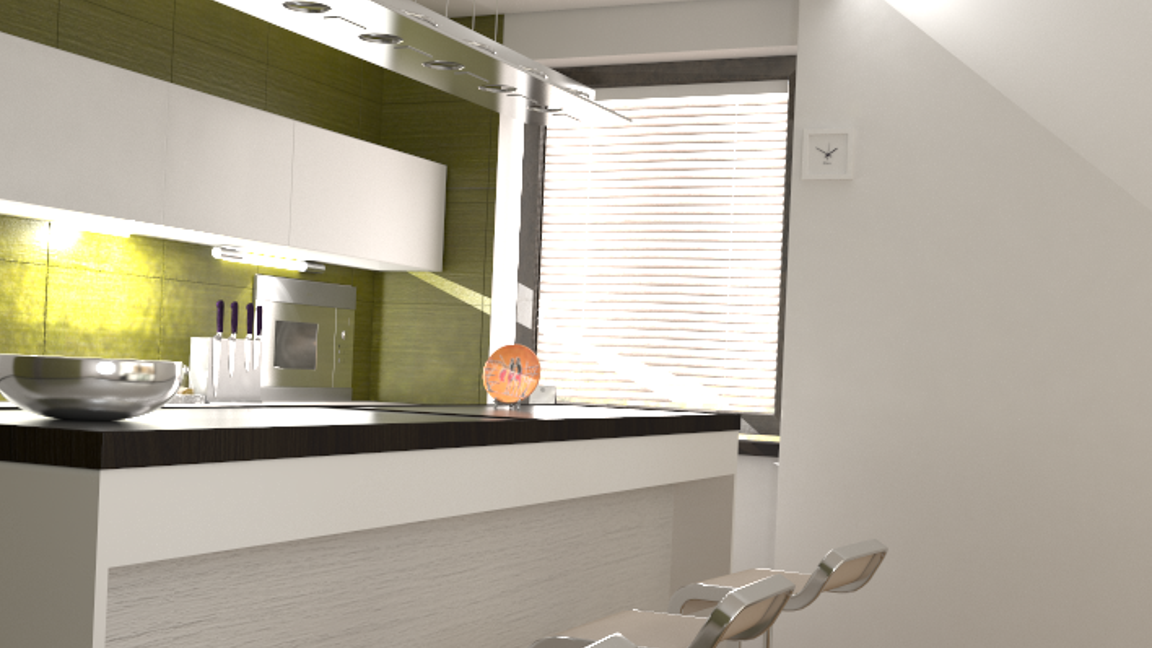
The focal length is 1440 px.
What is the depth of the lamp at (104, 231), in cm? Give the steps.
Edges: (51, 228), (130, 229)
Real span ≈ 24.9 cm
Span in pixels = √((130 − 51)² + (229 − 228)²) = 79 px
Distance from the camera = focal length × real span ÷ span in pixels = 1440 × 24.9 ÷ 79 = 453.9 cm
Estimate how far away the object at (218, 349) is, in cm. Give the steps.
Edges: (221, 300), (215, 399)
Real span ≈ 33.6 cm
Span in pixels = √((221 − 215)² + (399 − 300)²) = 99 px
Distance from the camera = focal length × real span ÷ span in pixels = 1440 × 33.6 ÷ 99 = 488.7 cm
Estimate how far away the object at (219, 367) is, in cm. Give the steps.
Edges: (189, 373), (259, 373)
Real span ≈ 24.2 cm
Span in pixels = 259 − 189 = 70 px
Distance from the camera = focal length × real span ÷ span in pixels = 1440 × 24.2 ÷ 70 = 497.8 cm
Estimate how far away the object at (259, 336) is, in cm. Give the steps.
Edges: (258, 303), (258, 369)
Real span ≈ 23.1 cm
Span in pixels = 369 − 303 = 66 px
Distance from the camera = focal length × real span ÷ span in pixels = 1440 × 23.1 ÷ 66 = 504.0 cm
